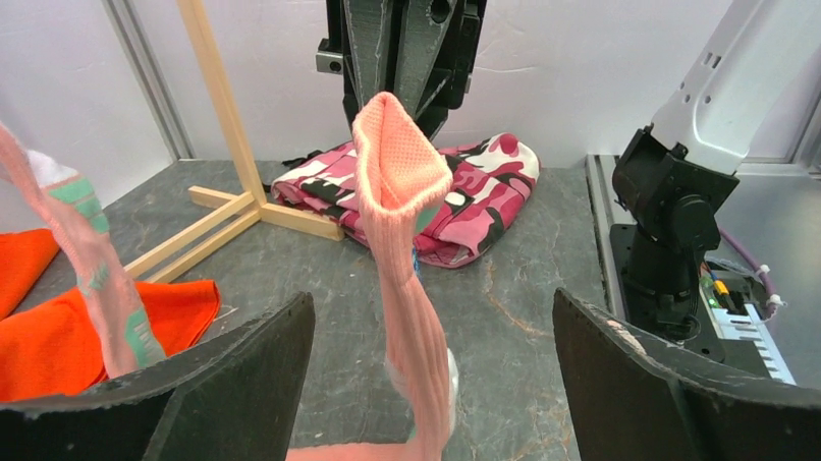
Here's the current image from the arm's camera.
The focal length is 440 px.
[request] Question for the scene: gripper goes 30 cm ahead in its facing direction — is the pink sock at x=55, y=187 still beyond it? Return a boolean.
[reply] False
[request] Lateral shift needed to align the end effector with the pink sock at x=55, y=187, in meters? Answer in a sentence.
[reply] The side offset from the fingertips to the pink sock at x=55, y=187 works out to 0.243 m left.
